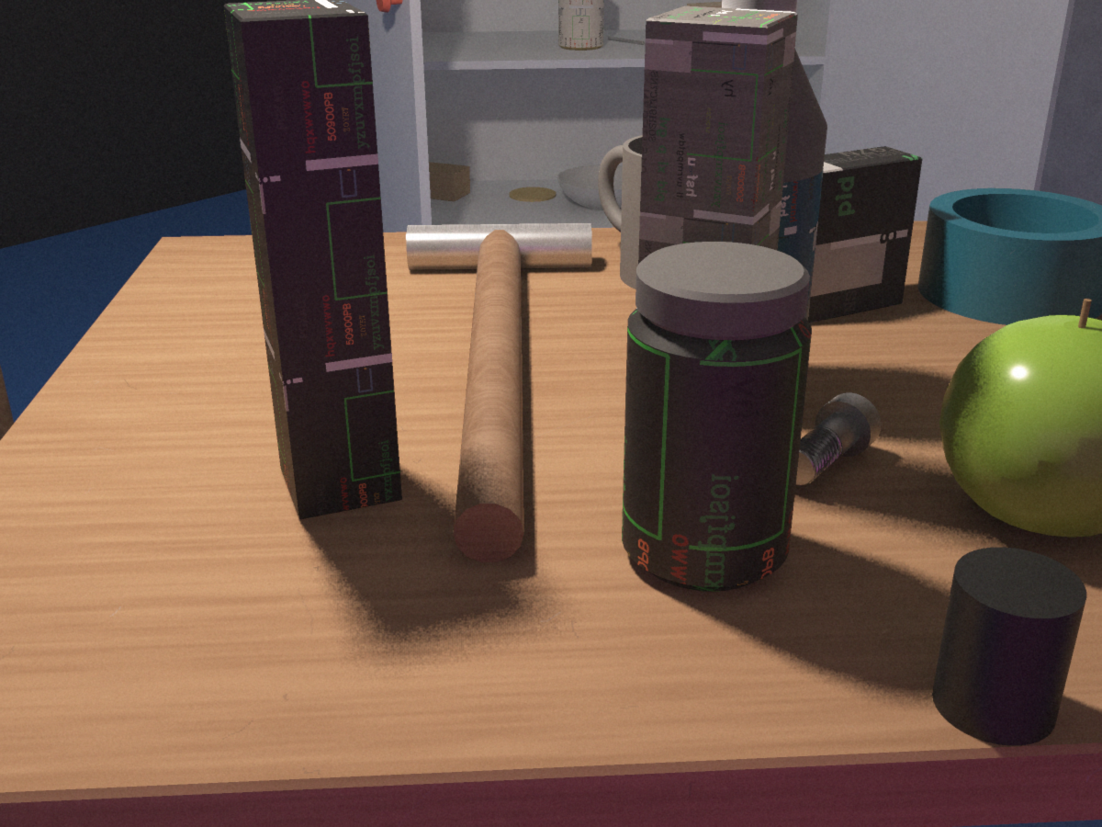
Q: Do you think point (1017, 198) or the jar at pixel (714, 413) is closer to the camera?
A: jar at pixel (714, 413)
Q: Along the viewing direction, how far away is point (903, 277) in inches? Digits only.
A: 25.0
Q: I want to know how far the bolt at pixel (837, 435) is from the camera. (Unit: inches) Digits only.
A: 18.2
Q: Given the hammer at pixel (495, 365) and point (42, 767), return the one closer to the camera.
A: point (42, 767)
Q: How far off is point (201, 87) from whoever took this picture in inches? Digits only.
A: 117.5
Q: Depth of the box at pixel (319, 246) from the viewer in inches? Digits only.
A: 15.7
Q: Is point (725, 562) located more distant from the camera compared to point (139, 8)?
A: no
